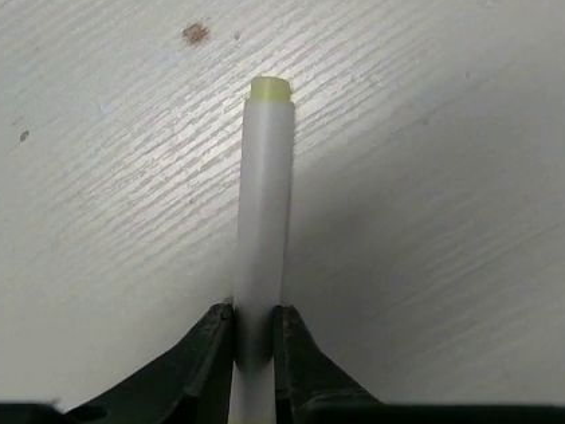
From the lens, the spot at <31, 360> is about 5.9 in away.
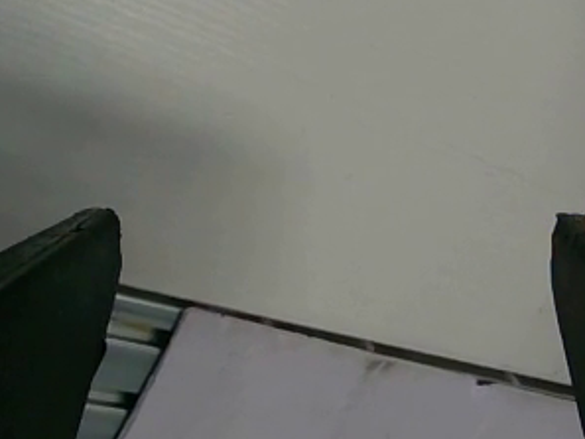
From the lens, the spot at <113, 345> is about 11.7 in away.
